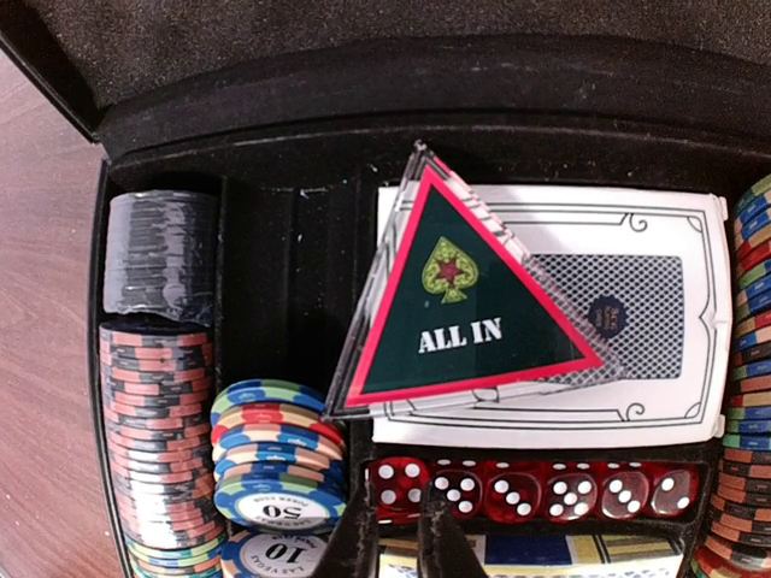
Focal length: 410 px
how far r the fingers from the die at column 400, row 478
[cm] 0.7
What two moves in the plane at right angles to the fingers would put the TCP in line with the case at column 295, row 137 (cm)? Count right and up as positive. [-2.5, 8.3]
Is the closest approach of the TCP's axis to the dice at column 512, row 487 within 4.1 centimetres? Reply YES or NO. YES
